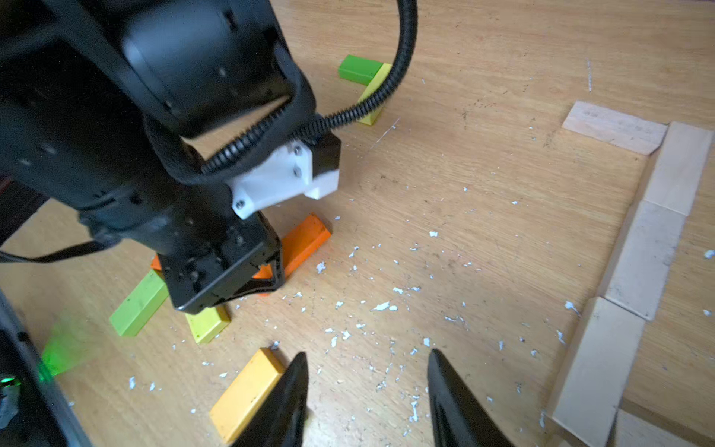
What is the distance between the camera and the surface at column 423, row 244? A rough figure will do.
24 cm
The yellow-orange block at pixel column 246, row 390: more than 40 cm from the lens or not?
No
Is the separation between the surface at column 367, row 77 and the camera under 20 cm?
No
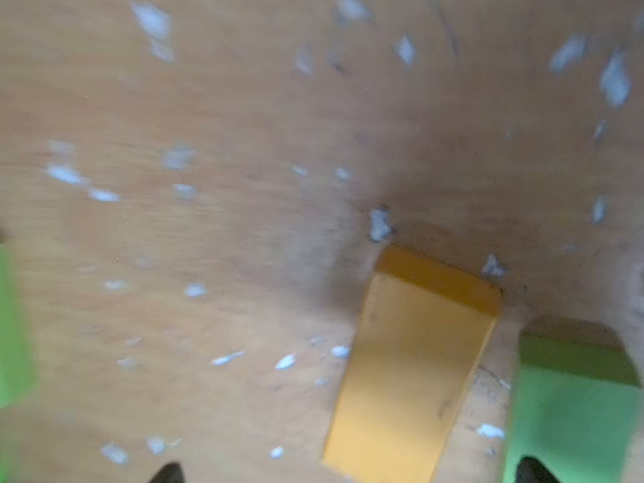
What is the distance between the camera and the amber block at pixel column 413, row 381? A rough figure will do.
11 cm
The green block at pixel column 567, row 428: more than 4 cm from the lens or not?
Yes
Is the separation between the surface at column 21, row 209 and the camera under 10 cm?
No
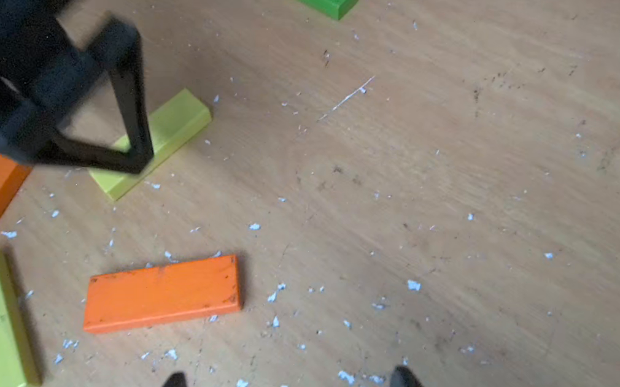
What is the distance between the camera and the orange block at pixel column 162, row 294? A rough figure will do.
24 cm
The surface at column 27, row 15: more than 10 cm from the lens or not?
Yes
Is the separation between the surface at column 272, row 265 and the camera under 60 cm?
Yes
